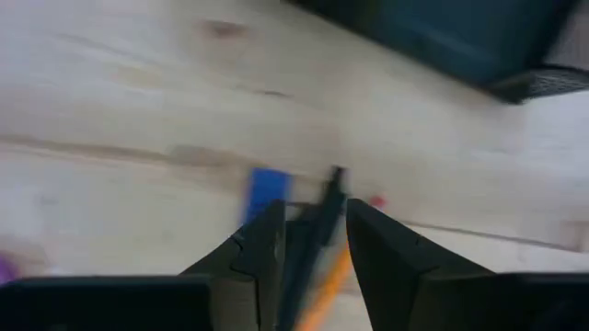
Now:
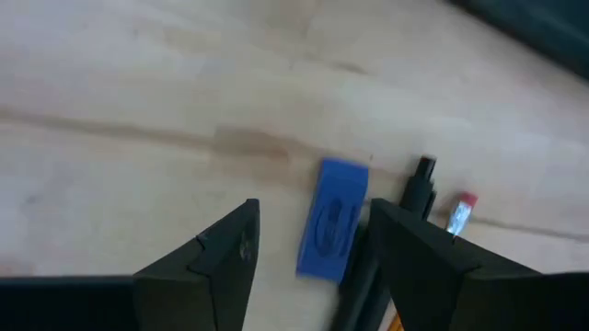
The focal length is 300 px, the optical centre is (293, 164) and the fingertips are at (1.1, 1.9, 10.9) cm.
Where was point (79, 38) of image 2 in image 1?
[67, 80]
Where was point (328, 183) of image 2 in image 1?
[259, 188]
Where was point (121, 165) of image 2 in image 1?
[102, 176]
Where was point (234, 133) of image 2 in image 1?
[187, 150]
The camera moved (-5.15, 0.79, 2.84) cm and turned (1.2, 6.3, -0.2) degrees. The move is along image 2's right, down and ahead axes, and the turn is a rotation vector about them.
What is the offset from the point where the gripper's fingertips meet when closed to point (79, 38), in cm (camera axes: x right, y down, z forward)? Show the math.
Same point in image 1: (67, 80)
Lens distortion: small
Corrected for the turn = (67, 80) rotated by (-1.2, -6.3, 0.2) degrees = (12, 78)
Parallax in x = 12 - 79 = -67 px
Pixels from centre = 12 - 293 = -281 px
Depth = (focal length × move right - pixels from centre × move ahead) / parallax = (300 × (-5.15) - (-281) × 2.84) / (-67) = (-1545 - (-798.04)) / (-67) = -746.96 / (-67) = 11.1 cm
Right of the camera ≈ -8.0 cm
Down from the camera ≈ -4.8 cm
Offset = (right, down, depth) - fingertips = (-8.0, -4.8, 11.1) - (1.1, 1.9, 10.9) = (-9.1, -6.7, 0.2) cm
Between the fingers? no
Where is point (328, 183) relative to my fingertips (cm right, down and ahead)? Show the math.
Same point in image 1: (259, 188)
Lens distortion: small
Corrected for the turn = (259, 188) rotated by (-1.2, -6.3, 0.2) degrees = (225, 195)
Parallax in x = 225 - 328 = -103 px
Pixels from centre = 225 - 293 = -68 px
Depth = (focal length × move right - pixels from centre × move ahead) / parallax = (300 × (-5.15) - (-68) × 2.84) / (-103) = (-1545 - (-193.12)) / (-103) = -1351.88 / (-103) = 13.1 cm
Right of the camera = (x - centre x) × depth / focal length = (328 - 293) × 13.1 / 300 = 1.5 cm
Down from the camera = (y - centre y) × depth / focal length = (183 - 164) × 13.1 / 300 = 0.8 cm
Offset = (right, down, depth) - fingertips = (1.5, 0.8, 13.1) - (1.1, 1.9, 10.9) = (0.4, -1.1, 2.2) cm
Between the fingers? no
